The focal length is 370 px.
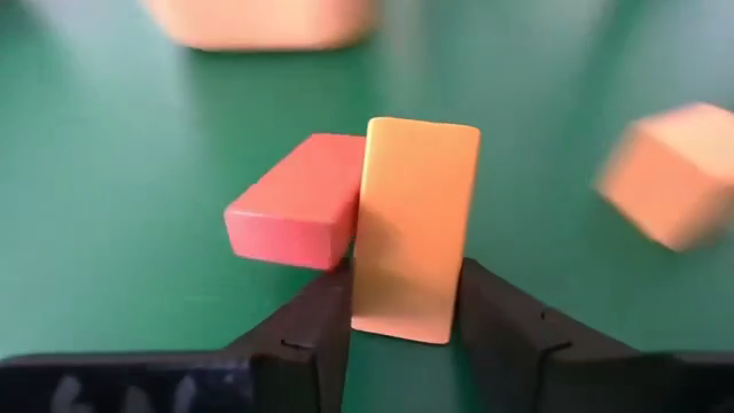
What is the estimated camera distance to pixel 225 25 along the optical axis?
193mm

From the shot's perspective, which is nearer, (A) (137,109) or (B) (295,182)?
(B) (295,182)

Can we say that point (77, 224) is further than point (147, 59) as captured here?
No

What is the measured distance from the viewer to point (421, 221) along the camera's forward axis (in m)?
0.096

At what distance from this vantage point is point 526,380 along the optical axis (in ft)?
0.212

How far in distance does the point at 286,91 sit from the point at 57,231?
0.372ft

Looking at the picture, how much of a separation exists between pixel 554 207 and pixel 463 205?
5.9 centimetres

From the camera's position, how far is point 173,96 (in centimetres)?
18.9

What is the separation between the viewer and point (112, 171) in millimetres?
153

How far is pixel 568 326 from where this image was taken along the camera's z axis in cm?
6.6

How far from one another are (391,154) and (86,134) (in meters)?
0.157

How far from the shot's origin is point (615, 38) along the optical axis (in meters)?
0.218

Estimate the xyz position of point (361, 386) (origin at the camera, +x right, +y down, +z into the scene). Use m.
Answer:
(-0.002, 0.046, 0.096)

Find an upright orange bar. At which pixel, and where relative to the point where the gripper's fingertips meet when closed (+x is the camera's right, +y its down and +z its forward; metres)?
(413,227), offset (0.001, -0.014, -0.013)

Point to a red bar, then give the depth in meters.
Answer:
(296, 215), 0.087 meters

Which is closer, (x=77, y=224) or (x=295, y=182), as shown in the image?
(x=295, y=182)

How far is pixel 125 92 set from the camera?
0.633 feet

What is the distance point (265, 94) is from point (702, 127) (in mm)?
175

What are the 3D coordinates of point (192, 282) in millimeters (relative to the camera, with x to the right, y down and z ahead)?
(-56, 23, 117)
